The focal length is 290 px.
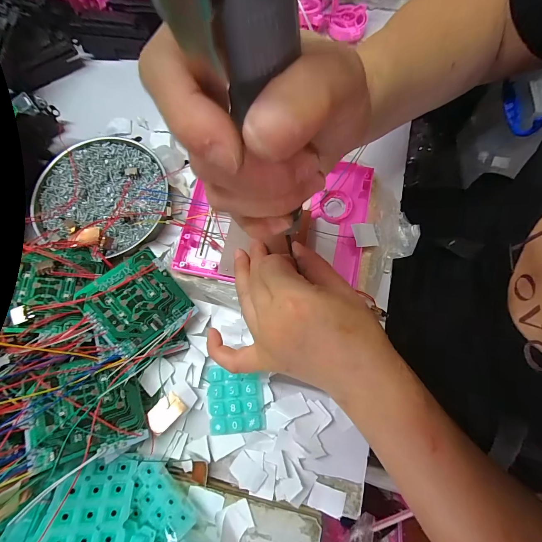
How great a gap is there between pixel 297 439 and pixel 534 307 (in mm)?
201

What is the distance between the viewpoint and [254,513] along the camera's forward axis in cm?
23.3

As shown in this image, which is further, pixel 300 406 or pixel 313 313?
pixel 300 406

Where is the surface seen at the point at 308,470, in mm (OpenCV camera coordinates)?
(32, 171, 250)

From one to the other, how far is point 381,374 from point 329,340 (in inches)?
1.59

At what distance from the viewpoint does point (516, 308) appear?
8.21 inches

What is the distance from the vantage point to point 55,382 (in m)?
0.22

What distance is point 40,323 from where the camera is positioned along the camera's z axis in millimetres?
227

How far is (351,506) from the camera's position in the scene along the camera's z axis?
24.4 cm

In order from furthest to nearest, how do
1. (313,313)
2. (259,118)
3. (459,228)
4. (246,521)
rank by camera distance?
(459,228), (246,521), (313,313), (259,118)

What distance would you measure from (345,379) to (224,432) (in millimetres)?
130

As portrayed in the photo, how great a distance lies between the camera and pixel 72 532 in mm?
195

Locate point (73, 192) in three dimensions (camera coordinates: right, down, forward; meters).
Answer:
(-0.207, -0.083, 0.306)

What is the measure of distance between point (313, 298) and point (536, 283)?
150mm

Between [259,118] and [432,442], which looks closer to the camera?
[259,118]

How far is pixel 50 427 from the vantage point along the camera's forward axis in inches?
7.99

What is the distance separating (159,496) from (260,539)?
86 millimetres

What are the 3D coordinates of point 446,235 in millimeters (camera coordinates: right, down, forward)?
(205, -41, 340)

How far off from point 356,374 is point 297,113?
0.16 meters

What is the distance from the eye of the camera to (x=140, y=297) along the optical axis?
0.25m

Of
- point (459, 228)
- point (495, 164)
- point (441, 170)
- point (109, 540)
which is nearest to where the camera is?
point (109, 540)

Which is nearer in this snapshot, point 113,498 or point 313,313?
point 313,313

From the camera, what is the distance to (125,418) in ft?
0.74
